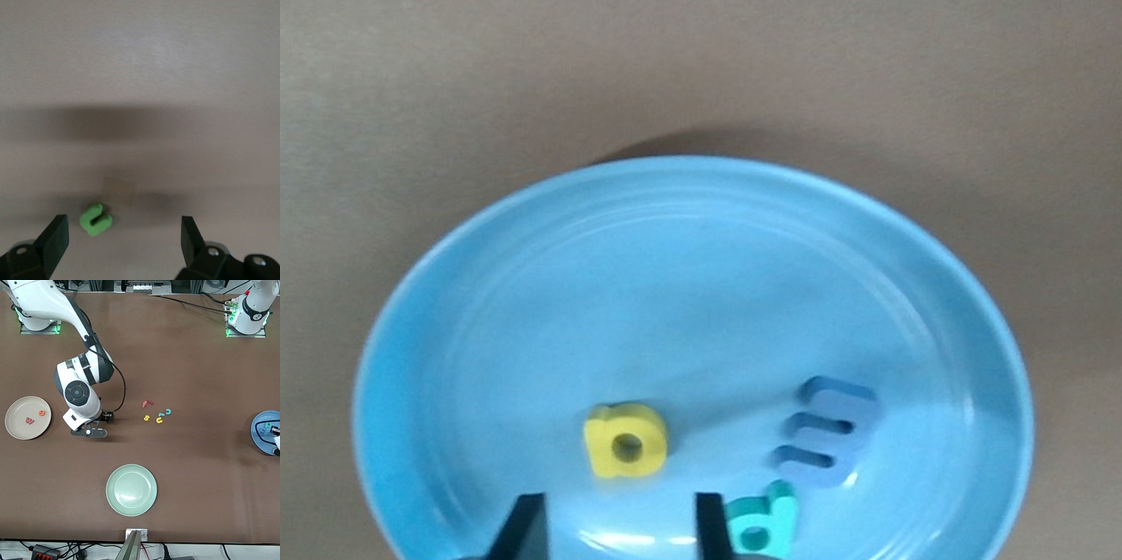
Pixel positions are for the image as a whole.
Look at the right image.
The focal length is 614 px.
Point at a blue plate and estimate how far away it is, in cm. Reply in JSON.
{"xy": [670, 272], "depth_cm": 17.4}
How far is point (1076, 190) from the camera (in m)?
0.164
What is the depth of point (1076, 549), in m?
0.217
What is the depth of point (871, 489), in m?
0.201
